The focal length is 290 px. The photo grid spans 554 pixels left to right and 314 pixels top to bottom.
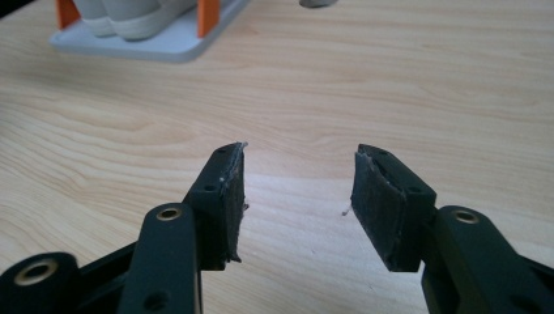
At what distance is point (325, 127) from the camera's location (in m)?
0.21

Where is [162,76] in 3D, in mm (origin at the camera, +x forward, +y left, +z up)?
(296, 119, 84)

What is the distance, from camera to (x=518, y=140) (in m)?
0.18

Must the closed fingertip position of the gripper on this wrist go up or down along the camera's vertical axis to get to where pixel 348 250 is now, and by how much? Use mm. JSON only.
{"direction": "down", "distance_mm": 45}

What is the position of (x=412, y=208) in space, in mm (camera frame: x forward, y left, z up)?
(71, -34, -13)

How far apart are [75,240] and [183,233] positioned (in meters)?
0.17

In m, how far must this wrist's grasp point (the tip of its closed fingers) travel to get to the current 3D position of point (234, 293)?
0.08

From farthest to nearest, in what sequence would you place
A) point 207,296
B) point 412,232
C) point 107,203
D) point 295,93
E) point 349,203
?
point 295,93
point 107,203
point 349,203
point 207,296
point 412,232

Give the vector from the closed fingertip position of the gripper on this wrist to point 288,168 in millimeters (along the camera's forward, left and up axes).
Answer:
(84, 1, -1)

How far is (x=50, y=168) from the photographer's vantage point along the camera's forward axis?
23.4 cm

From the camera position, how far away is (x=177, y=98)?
10.52 inches

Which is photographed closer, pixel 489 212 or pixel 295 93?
pixel 489 212

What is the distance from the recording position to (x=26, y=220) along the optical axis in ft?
0.66

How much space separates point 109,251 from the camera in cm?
17.6

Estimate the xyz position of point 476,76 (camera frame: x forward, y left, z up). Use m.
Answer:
(0.225, -0.160, 0.064)

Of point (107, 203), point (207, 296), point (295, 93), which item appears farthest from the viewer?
point (295, 93)

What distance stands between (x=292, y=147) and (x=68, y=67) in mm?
314

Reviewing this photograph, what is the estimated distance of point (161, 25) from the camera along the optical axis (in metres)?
0.33

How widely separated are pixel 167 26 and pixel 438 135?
323 millimetres

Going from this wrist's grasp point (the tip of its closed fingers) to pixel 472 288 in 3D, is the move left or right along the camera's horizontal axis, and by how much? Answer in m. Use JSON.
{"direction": "right", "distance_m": 0.026}

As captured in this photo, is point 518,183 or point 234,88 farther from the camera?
point 234,88

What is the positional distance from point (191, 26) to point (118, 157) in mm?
191

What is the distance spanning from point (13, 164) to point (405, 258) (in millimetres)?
312

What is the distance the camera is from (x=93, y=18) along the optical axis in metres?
0.34

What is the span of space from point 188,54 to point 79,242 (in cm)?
20.6

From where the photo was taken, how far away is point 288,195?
0.18 m

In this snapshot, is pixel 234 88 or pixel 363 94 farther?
pixel 234 88
